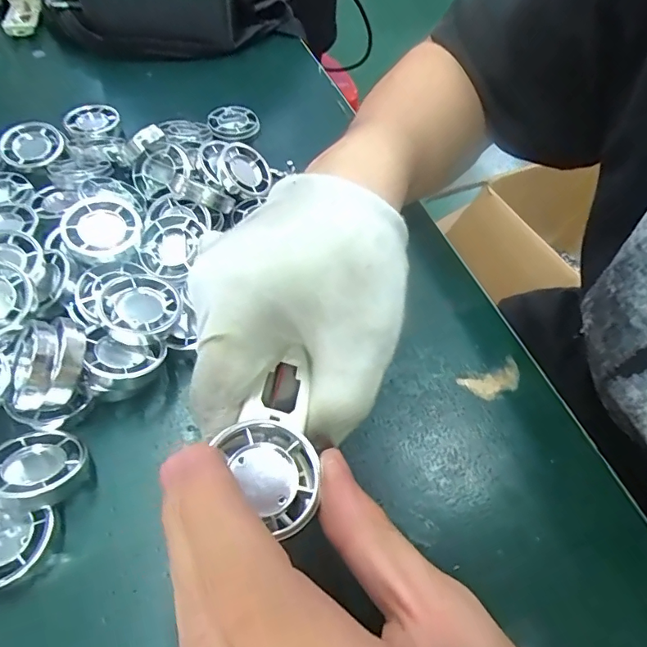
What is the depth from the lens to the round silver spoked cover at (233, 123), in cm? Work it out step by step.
Edges: (206, 122), (260, 122)
True size parallel to the image plane ≈ 4.2 cm
Size in the image = 260 - 206 = 54 px
Focal length ≈ 490 px
Distance = focal length · true size / size in the image = 490 · 4.2 / 54 = 38.1 cm
